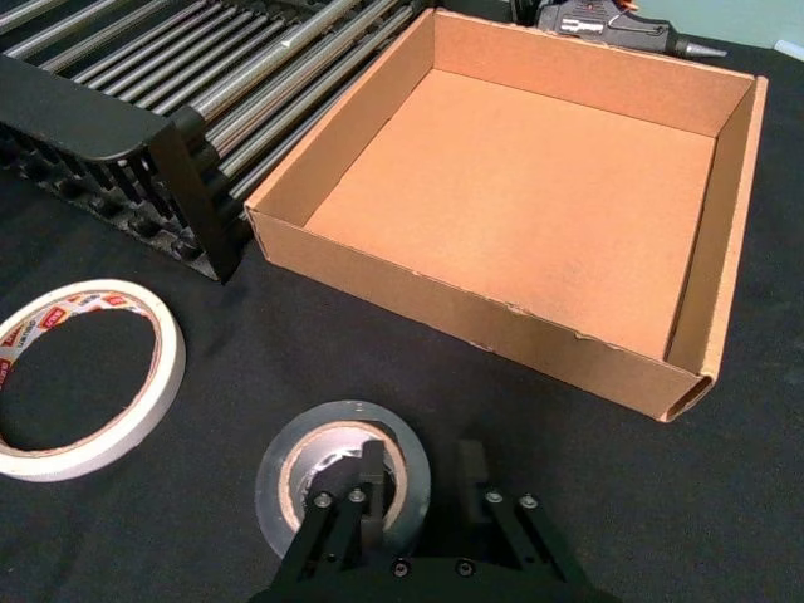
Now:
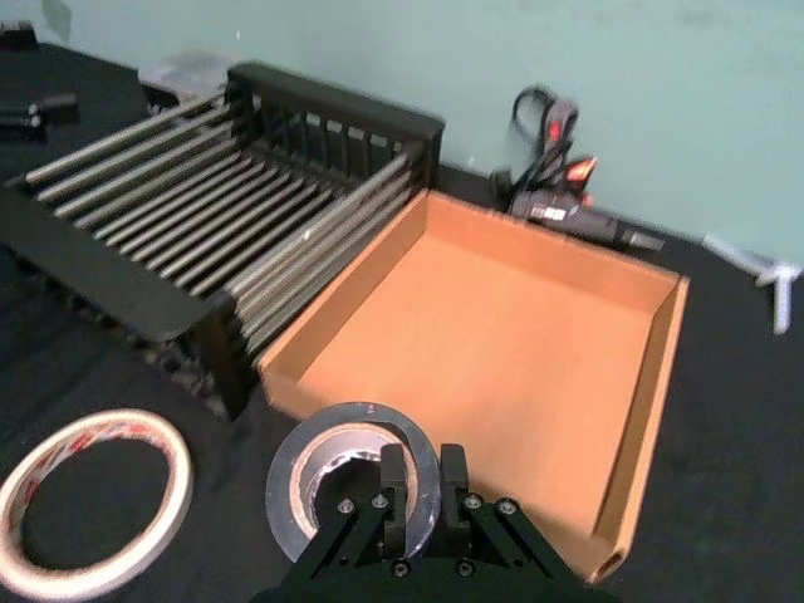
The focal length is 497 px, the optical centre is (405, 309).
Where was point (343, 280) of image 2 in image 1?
[339, 109]
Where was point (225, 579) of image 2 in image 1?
[231, 449]
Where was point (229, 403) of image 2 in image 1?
[217, 262]
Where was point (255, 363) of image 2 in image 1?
[243, 210]
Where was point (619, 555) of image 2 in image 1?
[708, 380]
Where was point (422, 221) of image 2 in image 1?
[430, 46]
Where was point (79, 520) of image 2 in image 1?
[59, 399]
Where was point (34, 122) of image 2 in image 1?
out of view
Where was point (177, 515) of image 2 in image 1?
[169, 383]
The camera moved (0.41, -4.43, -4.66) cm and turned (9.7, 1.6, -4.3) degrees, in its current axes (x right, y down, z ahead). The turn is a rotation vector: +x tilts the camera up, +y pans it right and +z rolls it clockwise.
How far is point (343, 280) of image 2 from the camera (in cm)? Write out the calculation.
In image 1: (339, 109)
Lens distortion: small
Without the rotation = (339, 109) rotated by (-9.7, -1.6, 4.3) degrees = (340, 196)
Parallax in y = 196 - 280 = -84 px
Pixels from centre = 196 - 309 = -113 px
Depth = (focal length * move down - pixels from centre * move ahead) / parallax = (497 * (-4.43) - (-113) * (-4.66)) / (-84) = (-2201.71 - 526.58) / (-84) = -2728.29 / (-84) = 32.5 cm
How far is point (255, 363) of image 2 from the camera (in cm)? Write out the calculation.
In image 1: (243, 210)
Lens distortion: small
Without the rotation = (243, 210) rotated by (-9.7, -1.6, 4.3) degrees = (236, 283)
Parallax in y = 283 - 363 = -80 px
Pixels from centre = 283 - 309 = -26 px
Depth = (focal length * move down - pixels from centre * move ahead) / parallax = (497 * (-4.43) - (-26) * (-4.66)) / (-80) = (-2201.71 - 121.16) / (-80) = -2322.87 / (-80) = 29.0 cm
